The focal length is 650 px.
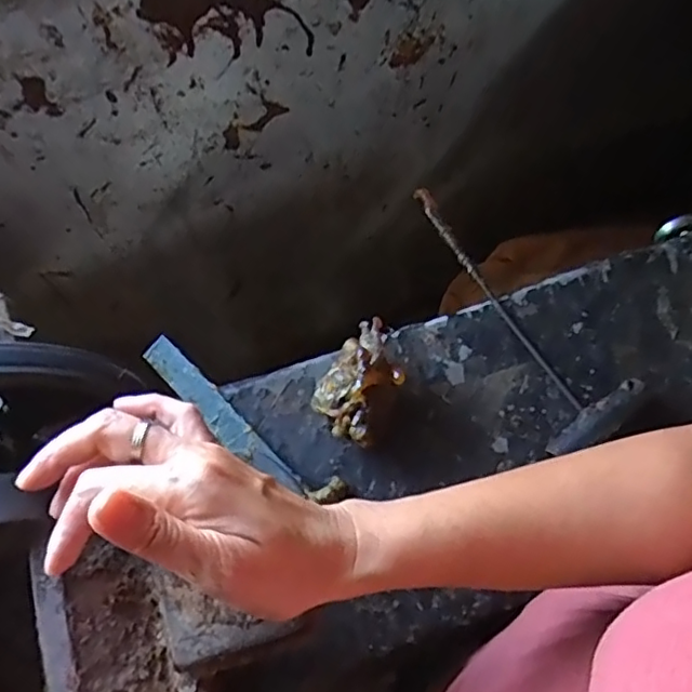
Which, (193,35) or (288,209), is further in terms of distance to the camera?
(288,209)

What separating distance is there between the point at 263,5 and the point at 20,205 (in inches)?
12.90

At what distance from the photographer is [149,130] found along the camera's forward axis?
67.4 cm

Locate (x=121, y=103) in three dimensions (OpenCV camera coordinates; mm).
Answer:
(-212, -229, 632)

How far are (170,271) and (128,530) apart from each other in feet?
2.251

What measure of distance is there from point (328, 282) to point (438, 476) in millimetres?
567

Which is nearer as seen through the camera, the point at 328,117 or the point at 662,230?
the point at 662,230

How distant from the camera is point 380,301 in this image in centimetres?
108.3

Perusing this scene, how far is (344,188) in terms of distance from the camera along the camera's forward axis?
0.874m

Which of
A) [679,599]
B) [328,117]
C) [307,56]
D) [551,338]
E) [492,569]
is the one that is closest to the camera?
[679,599]

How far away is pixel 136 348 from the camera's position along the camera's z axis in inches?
37.43

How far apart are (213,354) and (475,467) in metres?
0.608

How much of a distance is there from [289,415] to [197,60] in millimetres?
348

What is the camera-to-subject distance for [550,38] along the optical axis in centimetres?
72.3

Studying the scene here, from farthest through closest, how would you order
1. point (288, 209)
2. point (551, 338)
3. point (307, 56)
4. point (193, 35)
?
point (288, 209) → point (307, 56) → point (193, 35) → point (551, 338)

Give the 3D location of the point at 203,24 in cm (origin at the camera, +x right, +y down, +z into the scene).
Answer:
(-12.4, -28.1, 58.7)

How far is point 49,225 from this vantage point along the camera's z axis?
29.10 inches

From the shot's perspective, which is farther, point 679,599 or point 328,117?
point 328,117

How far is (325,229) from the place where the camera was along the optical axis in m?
0.931

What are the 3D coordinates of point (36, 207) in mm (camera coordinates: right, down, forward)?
(-331, -147, 709)

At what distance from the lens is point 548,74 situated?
0.770 m

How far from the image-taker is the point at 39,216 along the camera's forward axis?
72.4 cm

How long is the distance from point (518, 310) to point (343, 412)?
0.173m
